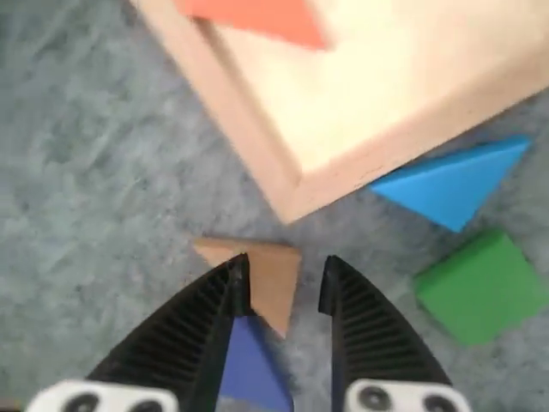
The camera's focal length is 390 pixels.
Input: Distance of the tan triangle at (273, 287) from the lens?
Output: 128 mm
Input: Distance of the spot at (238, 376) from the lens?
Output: 143 mm
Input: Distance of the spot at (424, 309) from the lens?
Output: 146 mm
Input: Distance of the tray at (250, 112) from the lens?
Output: 107 mm
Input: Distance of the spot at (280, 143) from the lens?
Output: 112 mm
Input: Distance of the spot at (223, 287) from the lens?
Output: 110 mm
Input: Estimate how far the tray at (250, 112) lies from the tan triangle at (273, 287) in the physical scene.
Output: 57 mm
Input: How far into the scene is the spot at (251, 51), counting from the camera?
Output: 103 mm
